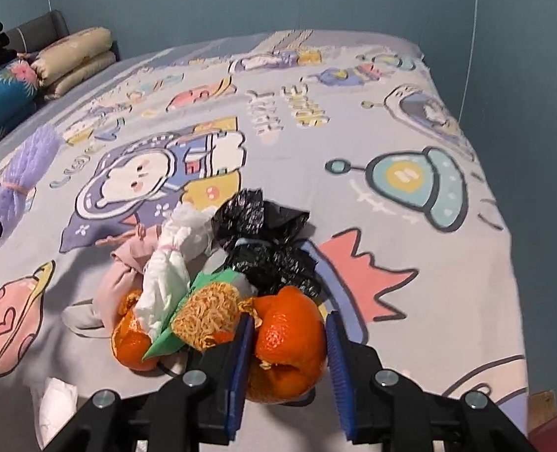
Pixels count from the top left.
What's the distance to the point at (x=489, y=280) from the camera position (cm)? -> 21.0 cm.
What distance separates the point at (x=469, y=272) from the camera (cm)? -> 21.8 cm.
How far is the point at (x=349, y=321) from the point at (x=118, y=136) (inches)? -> 21.3 in.
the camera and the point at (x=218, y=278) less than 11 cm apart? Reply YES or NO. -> NO.
